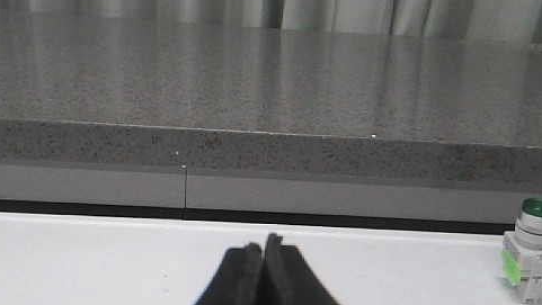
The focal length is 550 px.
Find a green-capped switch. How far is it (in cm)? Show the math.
Pixel: (532, 267)
Edge pixels: (531, 198), (531, 303)
Size in pixels = 303 - 198 = 105 px
True size ≈ 8.5 cm
Depth = focal length * true size / size in pixels = 550 * 8.5 / 105 = 44.5 cm
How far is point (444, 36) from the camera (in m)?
1.121
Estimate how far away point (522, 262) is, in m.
0.429
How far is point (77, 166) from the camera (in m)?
0.529
